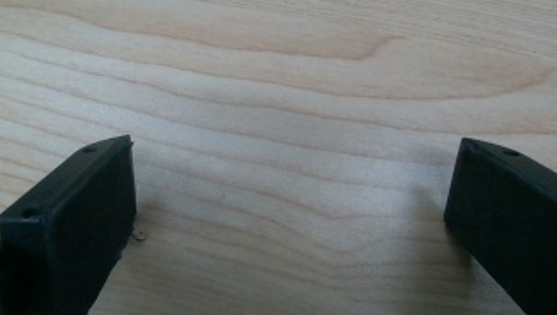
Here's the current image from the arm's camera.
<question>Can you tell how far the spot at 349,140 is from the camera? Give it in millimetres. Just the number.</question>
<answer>114</answer>
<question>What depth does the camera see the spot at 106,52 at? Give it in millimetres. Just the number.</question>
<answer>123</answer>
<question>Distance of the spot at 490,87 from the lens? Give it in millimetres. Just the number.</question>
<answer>124</answer>
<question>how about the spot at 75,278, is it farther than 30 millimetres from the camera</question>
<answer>yes</answer>
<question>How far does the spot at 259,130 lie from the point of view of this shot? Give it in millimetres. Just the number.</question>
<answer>114</answer>
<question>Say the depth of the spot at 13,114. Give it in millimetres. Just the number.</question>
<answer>112</answer>
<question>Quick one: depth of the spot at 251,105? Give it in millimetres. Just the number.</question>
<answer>117</answer>
